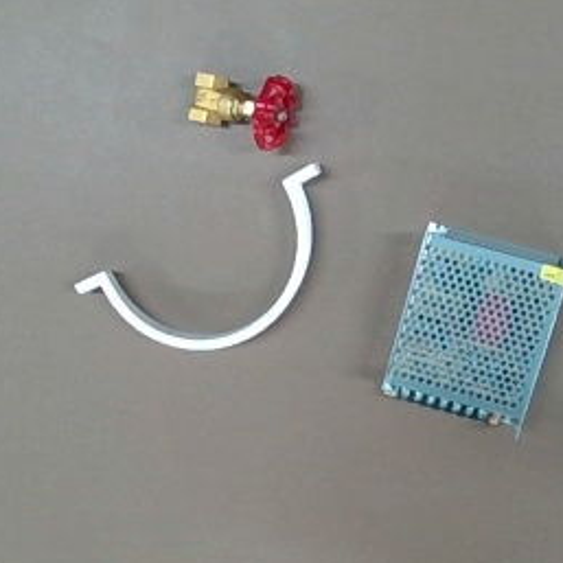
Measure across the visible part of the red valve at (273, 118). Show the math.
Real span ~ 5.0 cm
Edges: (269, 149), (280, 75)
Span in pixels = sqrt((280 - 269)**2 + (149 - 75)**2) = 75 px
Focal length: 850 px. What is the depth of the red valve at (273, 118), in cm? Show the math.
Depth = focal length * real span / span in pixels = 850 * 5.0 / 75 = 56.7 cm
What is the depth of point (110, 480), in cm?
67.0
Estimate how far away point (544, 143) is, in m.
0.597
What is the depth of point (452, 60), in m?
0.595
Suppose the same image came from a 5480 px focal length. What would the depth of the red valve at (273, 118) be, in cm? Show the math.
Depth = focal length * real span / span in pixels = 5480 * 5.0 / 75 = 365.3 cm
